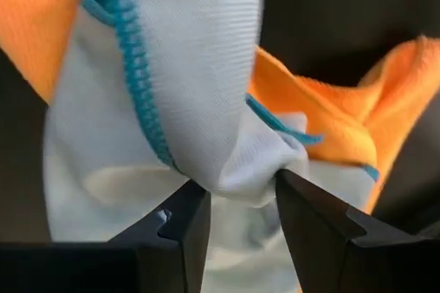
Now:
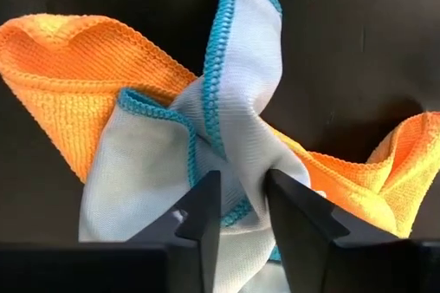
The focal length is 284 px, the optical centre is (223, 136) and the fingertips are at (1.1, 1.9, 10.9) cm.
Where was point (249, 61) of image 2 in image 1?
out of view
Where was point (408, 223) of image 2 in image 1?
[389, 159]
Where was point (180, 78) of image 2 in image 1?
out of view
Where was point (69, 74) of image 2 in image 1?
out of view
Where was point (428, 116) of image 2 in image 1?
[423, 41]
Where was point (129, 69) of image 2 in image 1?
out of view
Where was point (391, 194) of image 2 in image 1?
[376, 126]
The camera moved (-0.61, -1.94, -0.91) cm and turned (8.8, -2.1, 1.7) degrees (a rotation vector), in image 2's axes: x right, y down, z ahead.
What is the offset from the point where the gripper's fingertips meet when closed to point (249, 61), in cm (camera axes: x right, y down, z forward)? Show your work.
In image 1: out of view, so can't triangulate
Depth ≈ 10.3 cm
Right of the camera = (x - centre x) · depth / focal length = (249 - 223) · 10.3 / 284 = 0.9 cm
Down from the camera = (y - centre y) · depth / focal length = (61 - 136) · 10.3 / 284 = -2.7 cm
From the fingertips = (right, down, depth) - fingertips = (0.9, -2.7, 10.3) - (1.1, 1.9, 10.9) = (-0.2, -4.6, -0.6) cm
Would closing now pinch that exact spot? no
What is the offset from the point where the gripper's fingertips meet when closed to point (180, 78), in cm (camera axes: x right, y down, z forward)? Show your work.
In image 1: out of view, so can't triangulate
Depth ≈ 12.6 cm
Right of the camera = (x - centre x) · depth / focal length = (180 - 223) · 12.6 / 284 = -1.9 cm
Down from the camera = (y - centre y) · depth / focal length = (78 - 136) · 12.6 / 284 = -2.6 cm
From the fingertips = (right, down, depth) - fingertips = (-1.9, -2.6, 12.6) - (1.1, 1.9, 10.9) = (-3.0, -4.5, 1.7) cm
Would closing now pinch that exact spot? no
